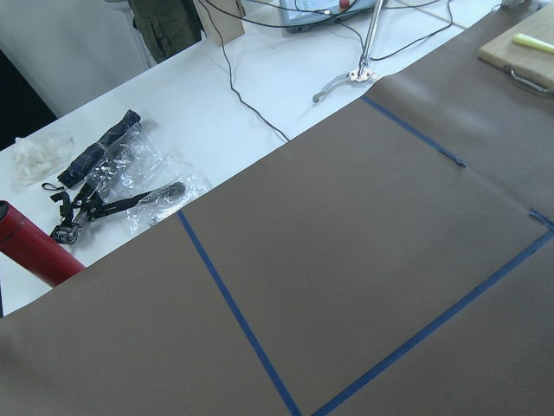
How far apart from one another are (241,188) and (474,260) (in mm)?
373

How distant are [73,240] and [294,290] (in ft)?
1.822

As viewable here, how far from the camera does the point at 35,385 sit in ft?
1.851

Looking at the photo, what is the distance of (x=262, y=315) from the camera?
21.33 inches

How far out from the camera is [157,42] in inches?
59.92

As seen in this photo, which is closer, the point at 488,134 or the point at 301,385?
the point at 301,385

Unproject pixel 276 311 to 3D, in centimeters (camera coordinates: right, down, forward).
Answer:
(-0.1, 13.6, 54.1)

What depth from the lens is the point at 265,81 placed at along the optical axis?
1.027 meters

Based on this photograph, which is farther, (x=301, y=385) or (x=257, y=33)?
(x=257, y=33)

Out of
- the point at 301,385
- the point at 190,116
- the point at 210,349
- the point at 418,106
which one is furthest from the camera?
the point at 190,116

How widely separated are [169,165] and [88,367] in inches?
19.31

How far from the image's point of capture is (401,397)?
1.459ft

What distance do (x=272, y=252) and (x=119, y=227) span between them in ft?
1.414

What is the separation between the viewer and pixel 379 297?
51.8 cm

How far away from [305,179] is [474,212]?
256 mm

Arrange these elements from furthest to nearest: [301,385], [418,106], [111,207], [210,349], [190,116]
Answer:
1. [190,116]
2. [111,207]
3. [418,106]
4. [210,349]
5. [301,385]

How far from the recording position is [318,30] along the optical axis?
1.095 m

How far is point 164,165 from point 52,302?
1.296 feet

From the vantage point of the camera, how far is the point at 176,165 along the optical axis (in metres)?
0.924

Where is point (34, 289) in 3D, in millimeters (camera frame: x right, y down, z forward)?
(-486, 159, 803)

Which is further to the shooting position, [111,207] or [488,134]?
[111,207]

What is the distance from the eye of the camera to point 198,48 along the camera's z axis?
3.958ft

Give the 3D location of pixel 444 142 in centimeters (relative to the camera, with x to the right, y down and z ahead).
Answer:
(26.4, -10.7, 63.7)
